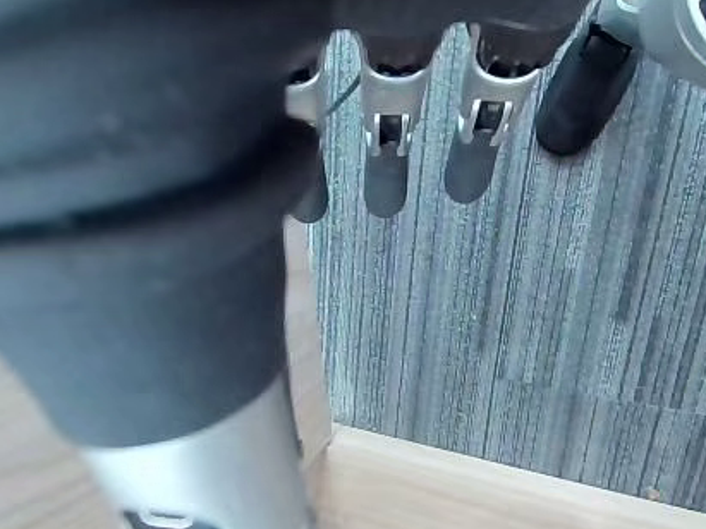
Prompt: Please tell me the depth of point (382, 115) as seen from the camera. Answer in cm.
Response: 14.8 centimeters

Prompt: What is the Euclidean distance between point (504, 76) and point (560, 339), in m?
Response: 0.524 meters

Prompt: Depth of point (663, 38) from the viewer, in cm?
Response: 17.7 centimeters

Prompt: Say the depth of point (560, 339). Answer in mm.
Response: 585 millimeters

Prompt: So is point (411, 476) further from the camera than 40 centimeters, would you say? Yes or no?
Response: yes

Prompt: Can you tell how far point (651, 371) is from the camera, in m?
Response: 0.559 meters

